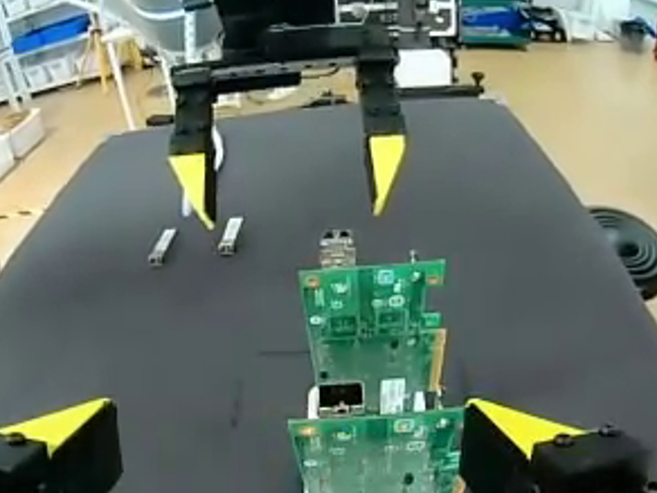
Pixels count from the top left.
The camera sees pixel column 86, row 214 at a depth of 55.4cm.
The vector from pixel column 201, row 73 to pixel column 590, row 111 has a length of 274.2cm.
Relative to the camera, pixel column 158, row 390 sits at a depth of 33.5cm.
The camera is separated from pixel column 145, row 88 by 333.0cm.
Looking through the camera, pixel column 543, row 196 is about 49.1cm away.
